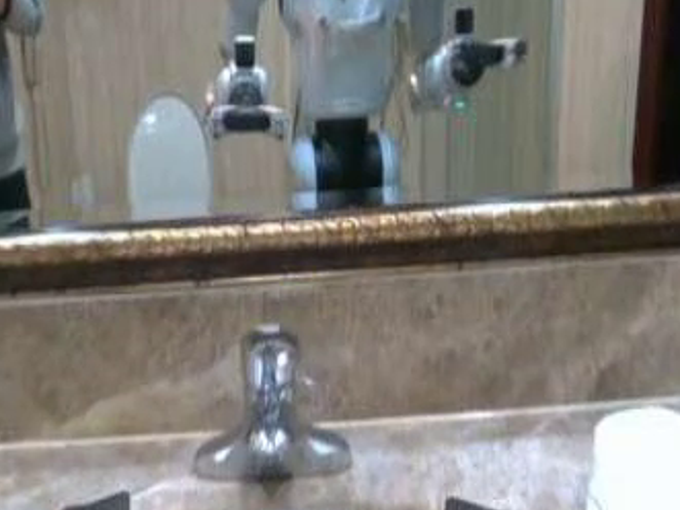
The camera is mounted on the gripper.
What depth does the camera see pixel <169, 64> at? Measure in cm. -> About 262.3 centimetres.
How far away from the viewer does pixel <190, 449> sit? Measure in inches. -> Maybe 23.9 inches.
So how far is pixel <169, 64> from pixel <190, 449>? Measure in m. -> Close to 2.206 metres.
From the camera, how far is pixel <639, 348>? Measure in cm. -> 67.2 centimetres from the camera.
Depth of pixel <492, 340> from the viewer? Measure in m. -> Somewhere near 0.652 metres.
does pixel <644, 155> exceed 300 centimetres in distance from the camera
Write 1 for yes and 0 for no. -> 0
